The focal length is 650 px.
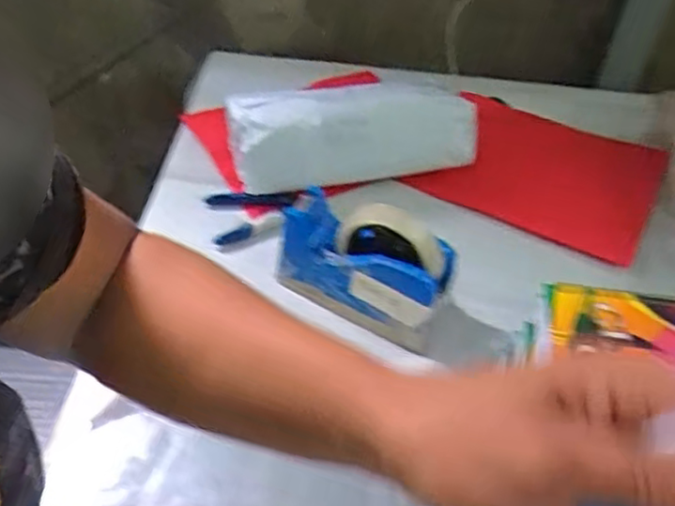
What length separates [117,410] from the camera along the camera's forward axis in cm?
50.5

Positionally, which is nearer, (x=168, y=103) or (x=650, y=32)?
(x=650, y=32)

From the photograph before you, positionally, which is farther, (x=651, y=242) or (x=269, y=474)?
(x=651, y=242)

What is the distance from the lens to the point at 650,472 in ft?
0.59

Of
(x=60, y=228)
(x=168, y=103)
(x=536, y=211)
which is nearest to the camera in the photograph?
(x=60, y=228)

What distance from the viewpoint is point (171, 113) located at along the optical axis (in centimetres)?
112.0

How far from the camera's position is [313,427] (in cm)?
24.8

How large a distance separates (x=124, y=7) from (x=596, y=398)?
0.99 meters

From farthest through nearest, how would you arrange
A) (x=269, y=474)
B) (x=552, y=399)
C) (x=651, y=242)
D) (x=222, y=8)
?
(x=222, y=8) → (x=651, y=242) → (x=269, y=474) → (x=552, y=399)

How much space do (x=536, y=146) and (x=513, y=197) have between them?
0.08m

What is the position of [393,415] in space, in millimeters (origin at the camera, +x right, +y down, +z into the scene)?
(19, 54, 215)

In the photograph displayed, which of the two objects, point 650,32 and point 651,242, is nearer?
point 651,242

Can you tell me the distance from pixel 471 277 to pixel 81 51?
745 mm

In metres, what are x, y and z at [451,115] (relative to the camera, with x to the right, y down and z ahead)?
(0.120, -0.146, 0.683)

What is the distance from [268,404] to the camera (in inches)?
10.19

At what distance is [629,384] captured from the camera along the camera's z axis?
189mm

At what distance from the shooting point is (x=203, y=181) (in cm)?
70.7

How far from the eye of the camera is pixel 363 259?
550 millimetres

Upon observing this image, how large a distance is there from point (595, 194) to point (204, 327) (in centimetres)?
65.4

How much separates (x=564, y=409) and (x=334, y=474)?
1.031 ft

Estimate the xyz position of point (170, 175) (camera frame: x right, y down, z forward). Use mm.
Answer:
(-181, -84, 715)

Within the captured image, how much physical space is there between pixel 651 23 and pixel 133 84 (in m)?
0.81

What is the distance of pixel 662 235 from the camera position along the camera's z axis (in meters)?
0.66
